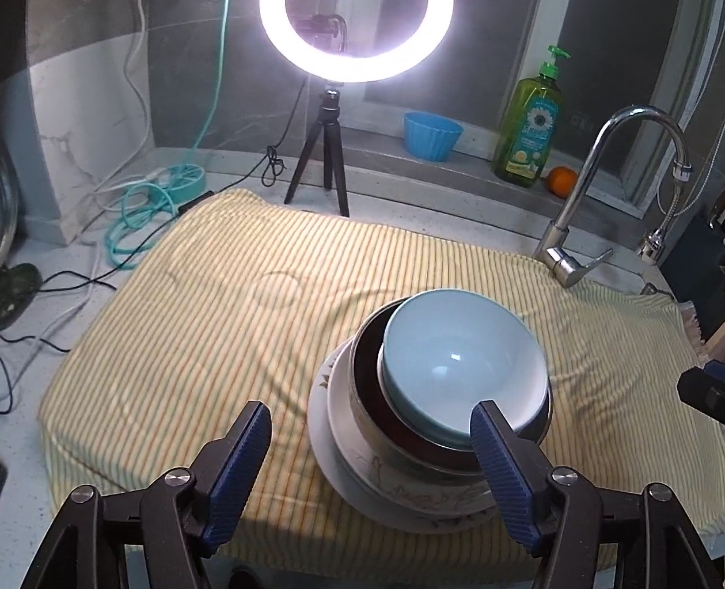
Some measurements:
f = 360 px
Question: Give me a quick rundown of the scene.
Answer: The camera looks over a kitchen counter covered by a striped cloth, with a stack of plates and bowls in the middle and dark gripper fingers at the bottom. Behind it are a lit ring light on a tripod, some cables, a chrome faucet and a window. A few small items sit along the window ledge.

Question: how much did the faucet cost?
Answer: I can't tell the faucet's price from a photo.

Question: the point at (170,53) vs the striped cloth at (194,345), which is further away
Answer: the point at (170,53)

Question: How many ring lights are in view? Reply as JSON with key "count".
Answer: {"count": 1}

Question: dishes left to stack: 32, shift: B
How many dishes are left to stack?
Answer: 32 dishes

